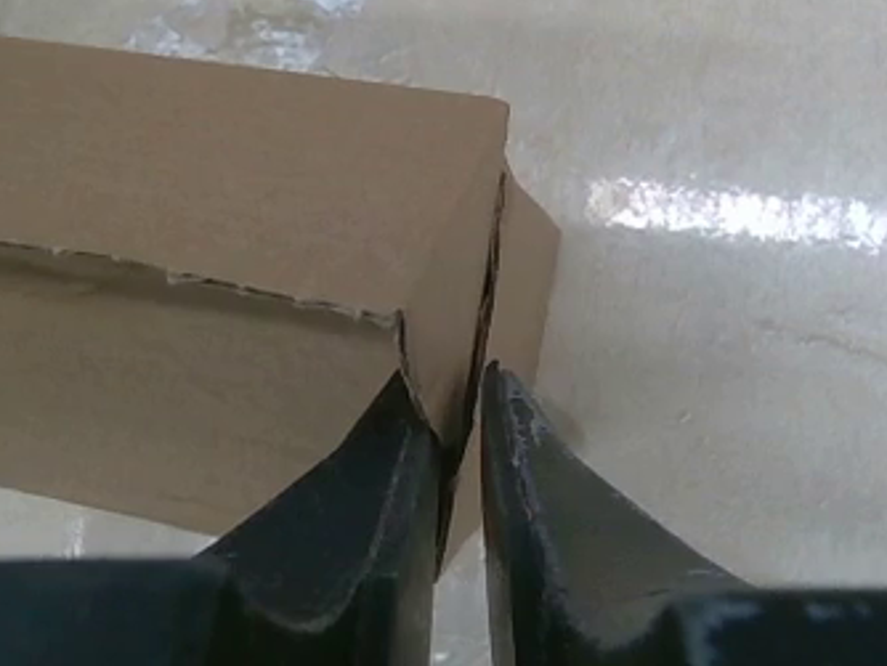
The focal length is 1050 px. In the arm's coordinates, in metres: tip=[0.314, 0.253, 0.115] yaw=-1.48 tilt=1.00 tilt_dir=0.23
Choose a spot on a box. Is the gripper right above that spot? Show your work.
Box: at (219, 317)
Spot straight below the gripper: (457, 391)
Offset right in the image ≈ -0.035 m
Offset up in the image ≈ 0.011 m
Image right, in the arm's axes = (cos(yaw), sin(yaw)) = (cos(-1.48), sin(-1.48)) = (0.091, -0.996)
Image up, in the arm's axes = (-sin(yaw), cos(yaw)) = (0.996, 0.091)
Move = offset right * image right + offset up * image up = -0.035 * (0.091, -0.996) + 0.011 * (0.996, 0.091) = (0.008, 0.036) m
Target = tip + move = (0.314, 0.253) + (0.008, 0.036) = (0.322, 0.289) m
Distance to move = sqrt(0.008^2 + 0.036^2) = 0.037 m
Lined up (within 0.02 m)? 0.037 >= 0.02, so no
